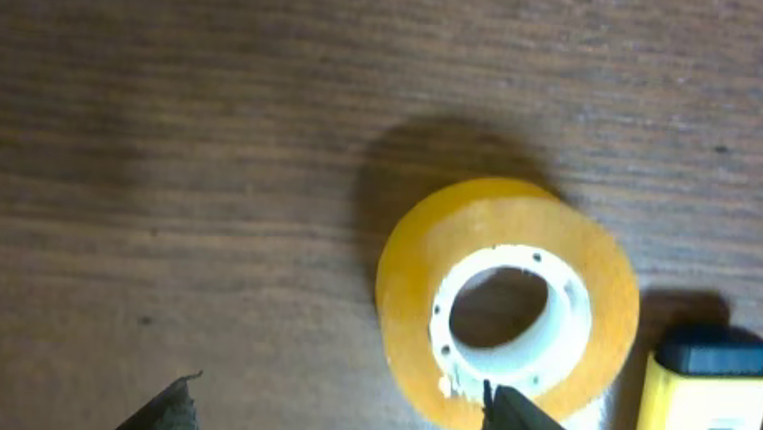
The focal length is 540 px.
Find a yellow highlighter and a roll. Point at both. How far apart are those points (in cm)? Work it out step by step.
Yellow highlighter: at (706, 391), depth: about 12.1 cm
Roll: at (492, 224), depth: about 10.8 cm
Offset across the image: about 6.5 cm
Depth offset = 12.1 - 10.8 = 1.3 cm
Total distance = sqrt(offset across the image^2 + depth offset^2) = sqrt(6.5^2 + 1.3^2) = 6.6 cm
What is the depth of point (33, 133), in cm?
12.0
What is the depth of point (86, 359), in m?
0.14
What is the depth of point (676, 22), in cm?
11.3
